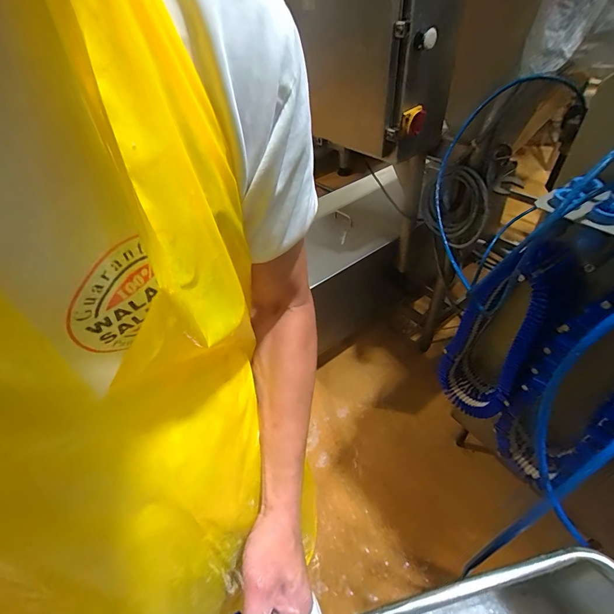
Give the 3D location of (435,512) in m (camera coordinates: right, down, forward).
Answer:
(0.418, 0.666, 1.111)

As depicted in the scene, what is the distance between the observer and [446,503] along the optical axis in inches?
44.30

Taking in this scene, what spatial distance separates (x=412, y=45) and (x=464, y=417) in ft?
3.282

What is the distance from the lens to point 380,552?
107.0 cm

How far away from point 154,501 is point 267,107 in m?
0.260

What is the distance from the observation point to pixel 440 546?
1040mm

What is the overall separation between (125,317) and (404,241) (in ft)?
4.109

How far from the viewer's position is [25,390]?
141mm

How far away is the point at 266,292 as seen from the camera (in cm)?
36.2

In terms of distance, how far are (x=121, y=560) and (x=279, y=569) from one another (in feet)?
0.549

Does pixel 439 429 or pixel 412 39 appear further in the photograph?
pixel 439 429

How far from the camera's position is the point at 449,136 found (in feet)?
3.431

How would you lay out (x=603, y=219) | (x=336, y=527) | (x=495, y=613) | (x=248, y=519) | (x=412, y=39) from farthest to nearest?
1. (x=336, y=527)
2. (x=412, y=39)
3. (x=495, y=613)
4. (x=603, y=219)
5. (x=248, y=519)

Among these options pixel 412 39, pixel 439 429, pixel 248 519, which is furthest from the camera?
pixel 439 429

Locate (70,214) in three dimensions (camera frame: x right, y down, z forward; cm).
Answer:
(-9.6, -3.8, 13.9)

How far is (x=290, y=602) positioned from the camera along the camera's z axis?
0.329 meters

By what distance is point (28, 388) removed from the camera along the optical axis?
14.1 cm

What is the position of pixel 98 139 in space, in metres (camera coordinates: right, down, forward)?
(-0.086, -0.069, 0.141)

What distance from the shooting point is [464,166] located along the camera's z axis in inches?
39.48

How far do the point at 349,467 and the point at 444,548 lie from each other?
37.0 centimetres

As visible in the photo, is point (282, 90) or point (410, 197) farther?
point (410, 197)

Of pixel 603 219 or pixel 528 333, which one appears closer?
pixel 603 219

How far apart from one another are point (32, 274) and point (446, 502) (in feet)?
4.327
